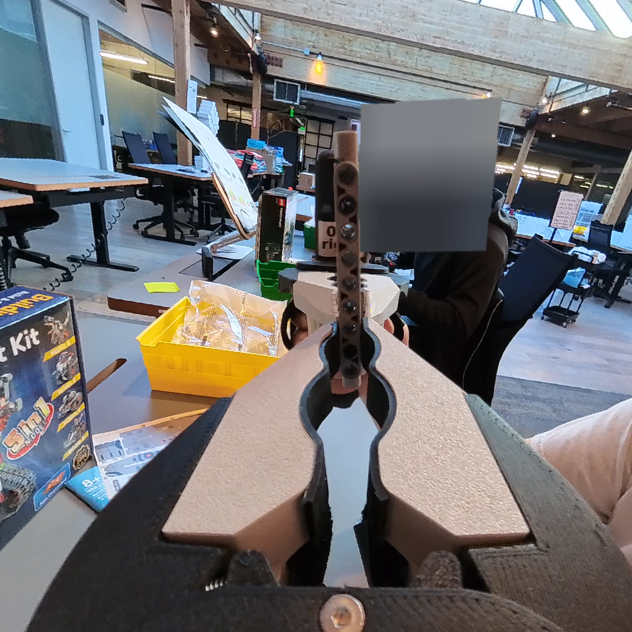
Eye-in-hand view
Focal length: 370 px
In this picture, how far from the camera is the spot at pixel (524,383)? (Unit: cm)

236.8 centimetres.

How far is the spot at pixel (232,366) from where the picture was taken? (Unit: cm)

Depth: 62.6 centimetres.

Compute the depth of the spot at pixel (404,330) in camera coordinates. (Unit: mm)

About 277 millimetres from the camera.

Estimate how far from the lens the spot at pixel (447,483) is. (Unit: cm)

6.7 centimetres, roughly.

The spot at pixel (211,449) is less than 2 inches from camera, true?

No.

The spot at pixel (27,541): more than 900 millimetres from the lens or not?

No.

